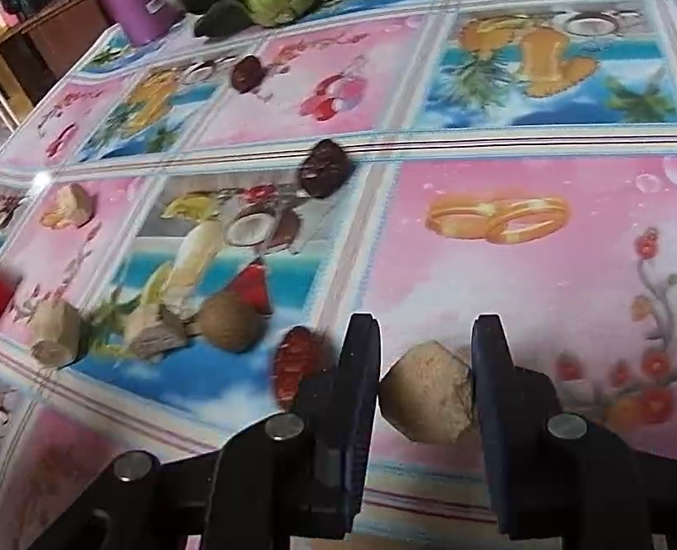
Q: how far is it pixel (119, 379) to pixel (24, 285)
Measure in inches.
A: 5.4 in
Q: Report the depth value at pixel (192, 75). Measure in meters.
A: 0.377 m
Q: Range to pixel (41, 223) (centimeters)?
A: 32.5 cm
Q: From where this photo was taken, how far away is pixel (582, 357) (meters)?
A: 0.141 m
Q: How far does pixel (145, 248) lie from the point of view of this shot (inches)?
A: 10.1 in
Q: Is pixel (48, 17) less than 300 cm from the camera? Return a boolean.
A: true
